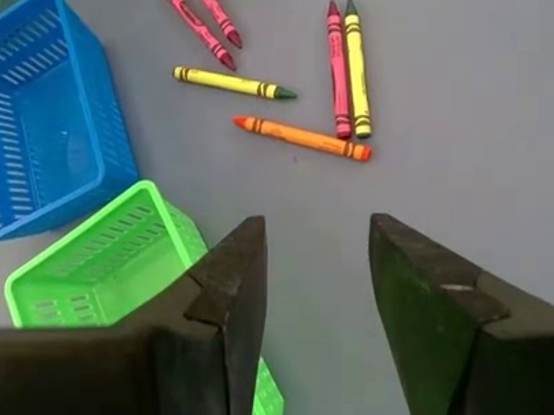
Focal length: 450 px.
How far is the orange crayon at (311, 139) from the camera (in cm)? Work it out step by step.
Physical span: about 9.0 cm
Opposite edges: (234, 119), (370, 155)
Span in pixels = sqrt((370 - 234)^2 + (155 - 119)^2) = 141 px
Depth = focal length * physical span / span in pixels = 450 * 9.0 / 141 = 28.7 cm
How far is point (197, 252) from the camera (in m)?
0.25
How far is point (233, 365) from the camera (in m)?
0.07
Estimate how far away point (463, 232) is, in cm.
23.7
